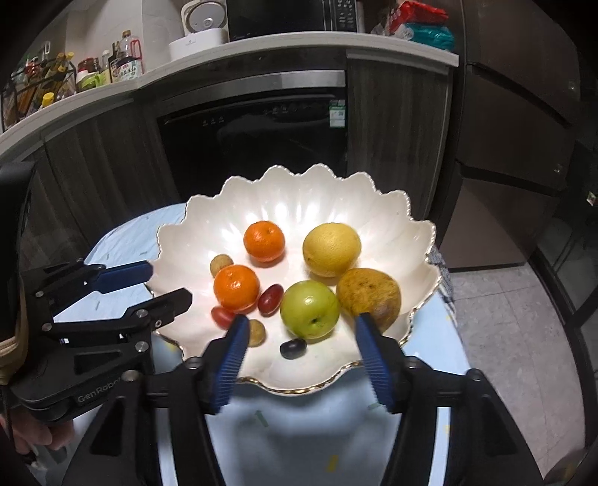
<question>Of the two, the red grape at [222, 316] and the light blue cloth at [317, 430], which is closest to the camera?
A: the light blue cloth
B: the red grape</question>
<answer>A</answer>
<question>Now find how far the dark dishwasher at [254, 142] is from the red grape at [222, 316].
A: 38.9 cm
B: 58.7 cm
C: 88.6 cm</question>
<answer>B</answer>
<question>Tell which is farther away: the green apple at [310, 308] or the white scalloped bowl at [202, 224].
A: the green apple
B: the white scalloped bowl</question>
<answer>B</answer>
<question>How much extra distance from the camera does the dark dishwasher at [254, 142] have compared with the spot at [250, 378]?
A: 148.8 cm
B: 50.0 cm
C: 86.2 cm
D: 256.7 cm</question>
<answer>B</answer>
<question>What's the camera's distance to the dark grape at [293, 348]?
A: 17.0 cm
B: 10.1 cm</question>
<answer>A</answer>
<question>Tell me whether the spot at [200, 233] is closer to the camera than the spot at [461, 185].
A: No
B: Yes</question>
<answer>B</answer>
